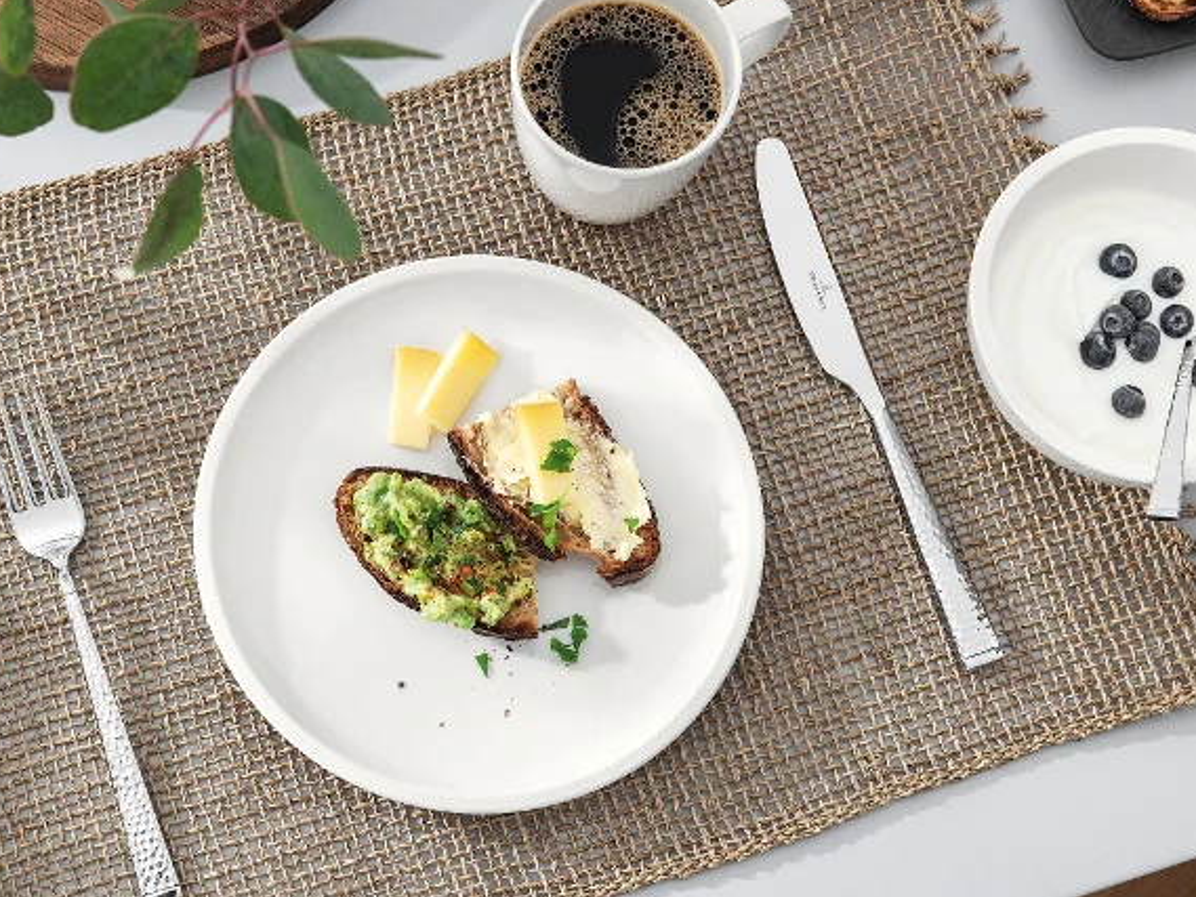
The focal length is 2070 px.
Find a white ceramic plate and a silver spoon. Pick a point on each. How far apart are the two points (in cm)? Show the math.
White ceramic plate: at (429, 669), depth ~ 80.8 cm
Silver spoon: at (1182, 412), depth ~ 80.7 cm
Difference across the image ~ 31.0 cm
Depth difference = 80.8 - 80.7 = 0.1 cm
Total distance = sqrt(difference across the image**2 + depth difference**2) = sqrt(31.0**2 + 0.1**2) = 31.0 cm
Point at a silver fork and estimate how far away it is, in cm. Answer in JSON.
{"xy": [57, 543], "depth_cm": 81.9}
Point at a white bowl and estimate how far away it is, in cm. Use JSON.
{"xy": [1163, 230], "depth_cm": 83.2}
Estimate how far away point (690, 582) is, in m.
0.811
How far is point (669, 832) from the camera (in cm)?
81.4
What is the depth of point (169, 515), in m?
0.829
